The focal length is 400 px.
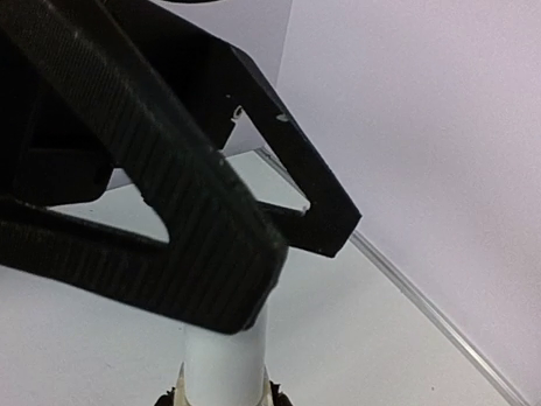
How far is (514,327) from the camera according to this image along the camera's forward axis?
56.8 centimetres

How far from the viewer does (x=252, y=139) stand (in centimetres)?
96.1

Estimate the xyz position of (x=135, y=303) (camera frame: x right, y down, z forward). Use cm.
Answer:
(-2.1, 1.6, 6.0)

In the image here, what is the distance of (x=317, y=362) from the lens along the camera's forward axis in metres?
0.556

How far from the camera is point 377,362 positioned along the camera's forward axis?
0.571m

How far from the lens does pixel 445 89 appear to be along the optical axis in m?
0.579

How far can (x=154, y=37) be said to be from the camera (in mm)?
109

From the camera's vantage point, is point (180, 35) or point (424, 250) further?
point (424, 250)

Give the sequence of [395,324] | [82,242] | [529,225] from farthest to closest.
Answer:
[395,324]
[529,225]
[82,242]

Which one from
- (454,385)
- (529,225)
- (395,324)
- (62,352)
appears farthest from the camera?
(395,324)

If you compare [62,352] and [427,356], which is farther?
[427,356]

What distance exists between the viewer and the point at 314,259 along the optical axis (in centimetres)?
71.8

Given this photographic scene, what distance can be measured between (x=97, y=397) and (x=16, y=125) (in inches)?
19.26

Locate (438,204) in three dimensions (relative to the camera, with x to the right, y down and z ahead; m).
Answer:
(0.288, 0.003, 0.647)

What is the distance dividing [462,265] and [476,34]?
1.221 feet

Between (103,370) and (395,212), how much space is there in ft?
1.834

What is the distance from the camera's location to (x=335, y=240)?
121 millimetres

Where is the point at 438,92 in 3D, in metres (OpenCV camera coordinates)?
(0.272, -0.174, 0.590)

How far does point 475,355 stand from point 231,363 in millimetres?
697

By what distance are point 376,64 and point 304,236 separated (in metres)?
0.627

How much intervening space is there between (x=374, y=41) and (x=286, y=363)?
0.546 m

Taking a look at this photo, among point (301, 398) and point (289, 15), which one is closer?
point (301, 398)

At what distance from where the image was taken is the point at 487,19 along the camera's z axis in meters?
0.484
